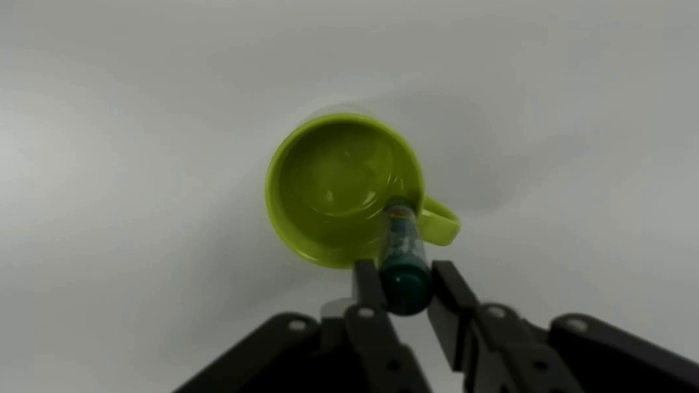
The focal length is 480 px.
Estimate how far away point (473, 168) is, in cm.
34.2
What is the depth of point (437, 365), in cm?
39.7
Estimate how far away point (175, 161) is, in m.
0.341
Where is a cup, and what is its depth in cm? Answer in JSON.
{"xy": [344, 163], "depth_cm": 31.3}
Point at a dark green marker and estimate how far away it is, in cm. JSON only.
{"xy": [403, 266], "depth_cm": 16.3}
